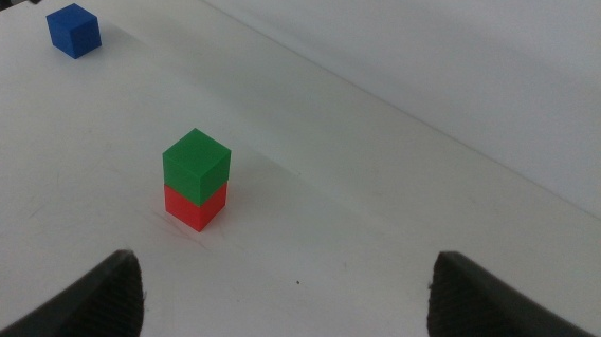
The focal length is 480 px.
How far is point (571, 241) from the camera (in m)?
0.60
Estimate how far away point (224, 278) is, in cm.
50.9
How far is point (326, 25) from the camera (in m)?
0.73
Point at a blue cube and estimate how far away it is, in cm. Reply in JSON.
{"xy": [73, 30], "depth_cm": 66.4}
